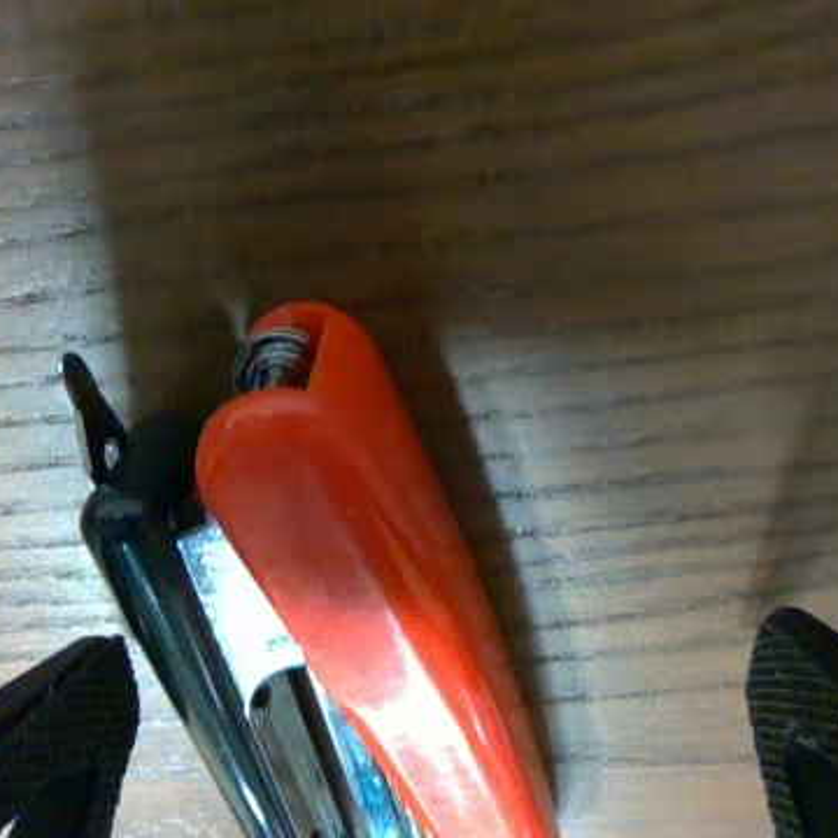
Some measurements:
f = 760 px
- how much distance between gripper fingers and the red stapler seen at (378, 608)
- approx. 3.0 centimeters
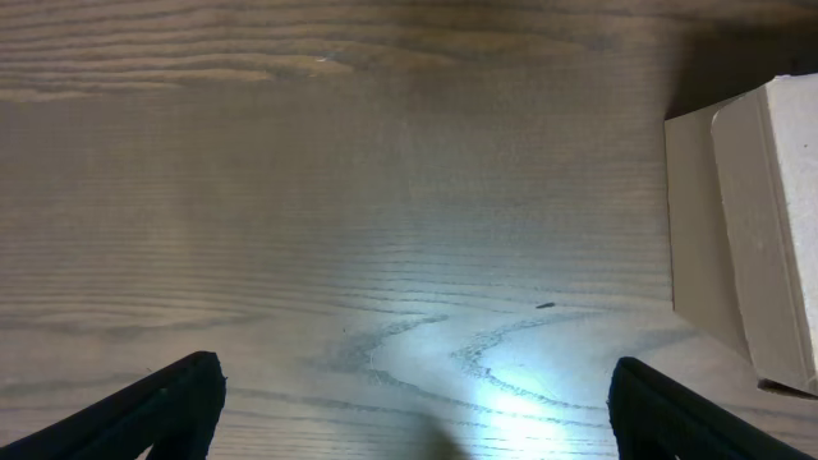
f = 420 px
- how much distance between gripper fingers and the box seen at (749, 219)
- approx. 19.4 centimeters
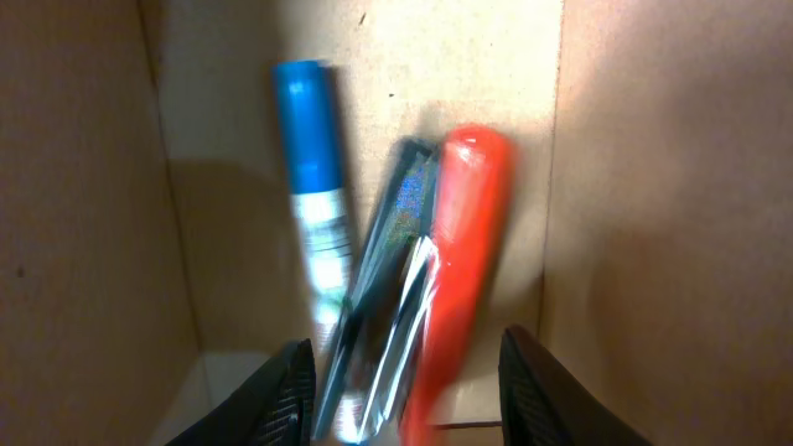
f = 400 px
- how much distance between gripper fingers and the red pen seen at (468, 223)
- approx. 5.1 centimeters
